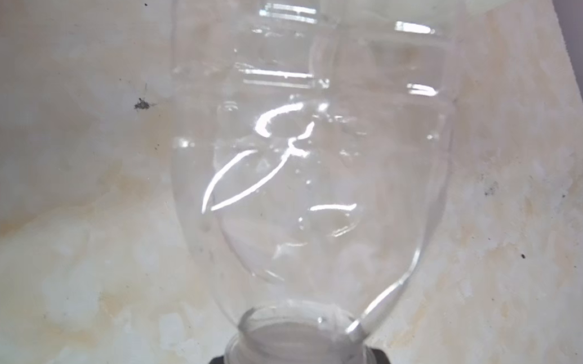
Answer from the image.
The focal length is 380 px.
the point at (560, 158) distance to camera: 46.0 cm
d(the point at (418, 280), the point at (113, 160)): 24.0 cm
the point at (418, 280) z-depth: 30.9 cm
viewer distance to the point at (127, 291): 19.8 cm
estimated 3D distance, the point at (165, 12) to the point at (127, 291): 15.5 cm
